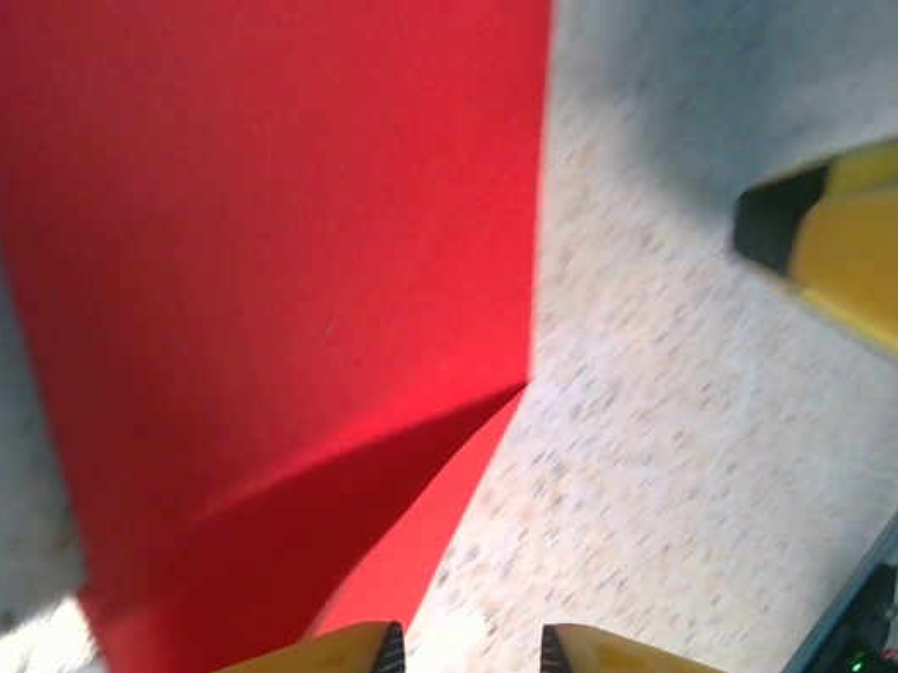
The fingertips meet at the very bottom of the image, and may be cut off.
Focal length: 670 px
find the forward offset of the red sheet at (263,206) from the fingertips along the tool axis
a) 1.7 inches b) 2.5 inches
a)
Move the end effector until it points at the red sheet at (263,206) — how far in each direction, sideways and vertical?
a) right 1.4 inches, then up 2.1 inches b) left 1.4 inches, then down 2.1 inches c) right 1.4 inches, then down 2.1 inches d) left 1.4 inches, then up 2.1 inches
d)
